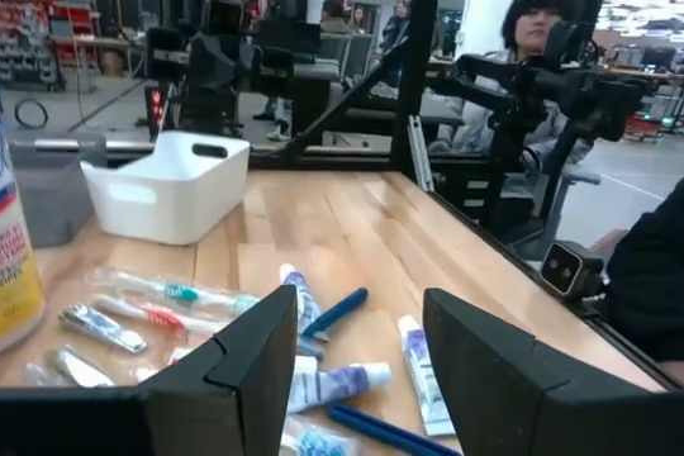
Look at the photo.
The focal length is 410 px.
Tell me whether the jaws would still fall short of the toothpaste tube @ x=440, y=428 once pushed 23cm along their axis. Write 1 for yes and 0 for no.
0
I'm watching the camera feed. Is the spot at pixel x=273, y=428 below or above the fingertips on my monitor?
below
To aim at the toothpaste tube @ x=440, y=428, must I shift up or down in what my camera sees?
down
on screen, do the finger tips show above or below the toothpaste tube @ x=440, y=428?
above
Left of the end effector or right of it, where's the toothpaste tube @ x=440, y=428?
right
